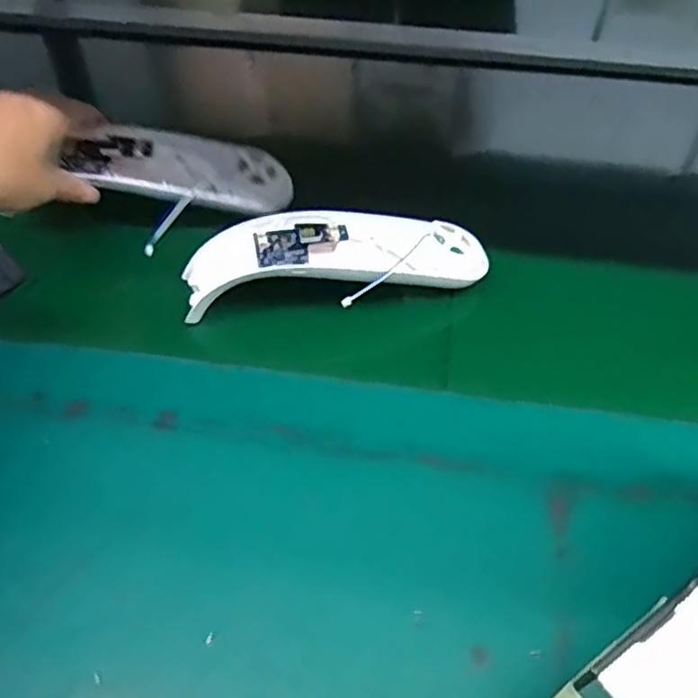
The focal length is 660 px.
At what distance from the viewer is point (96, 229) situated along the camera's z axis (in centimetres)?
47.2

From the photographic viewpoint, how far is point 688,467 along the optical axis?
34.4cm

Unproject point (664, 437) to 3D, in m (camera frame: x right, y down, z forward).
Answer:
(0.172, 0.048, 0.362)

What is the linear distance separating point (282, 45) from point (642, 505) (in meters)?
0.566

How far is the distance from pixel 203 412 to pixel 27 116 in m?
0.197

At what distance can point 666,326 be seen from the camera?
0.444 metres

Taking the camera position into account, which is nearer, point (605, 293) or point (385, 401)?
point (385, 401)

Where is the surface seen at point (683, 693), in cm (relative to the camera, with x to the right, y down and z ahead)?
(12.7, 13.1, 25.3)

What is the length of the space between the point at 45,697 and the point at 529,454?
25.9cm

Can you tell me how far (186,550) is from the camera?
331 millimetres

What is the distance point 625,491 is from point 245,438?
202 mm

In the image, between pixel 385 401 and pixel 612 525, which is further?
pixel 385 401

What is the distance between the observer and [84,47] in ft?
4.530

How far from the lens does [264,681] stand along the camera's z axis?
29.0 cm

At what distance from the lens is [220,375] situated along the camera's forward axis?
390 mm

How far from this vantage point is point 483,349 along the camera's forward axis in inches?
17.93

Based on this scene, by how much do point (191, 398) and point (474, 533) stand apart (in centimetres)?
17.5

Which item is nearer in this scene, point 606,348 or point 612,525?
point 612,525

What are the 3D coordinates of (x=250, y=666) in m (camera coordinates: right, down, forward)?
(-0.044, 0.140, 0.294)

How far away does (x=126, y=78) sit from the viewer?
1.654 m

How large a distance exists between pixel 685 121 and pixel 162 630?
1669 mm

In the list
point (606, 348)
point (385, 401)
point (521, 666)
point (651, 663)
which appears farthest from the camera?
point (606, 348)

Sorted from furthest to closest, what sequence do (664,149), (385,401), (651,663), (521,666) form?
1. (664,149)
2. (385,401)
3. (521,666)
4. (651,663)
